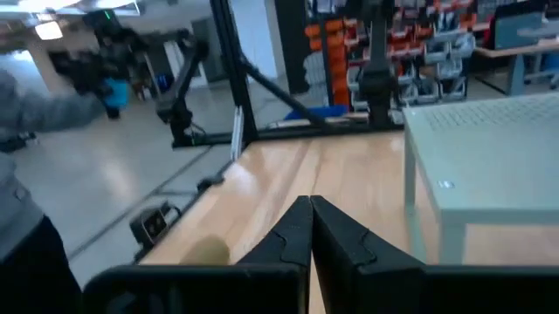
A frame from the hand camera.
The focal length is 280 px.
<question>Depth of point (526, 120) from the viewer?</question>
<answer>26.3 cm</answer>
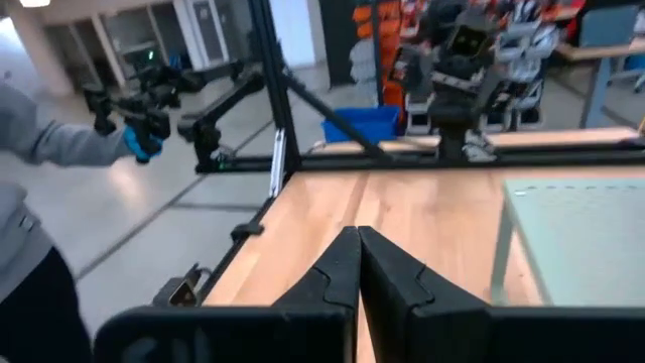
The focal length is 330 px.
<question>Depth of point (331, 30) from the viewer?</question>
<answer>399.4 cm</answer>
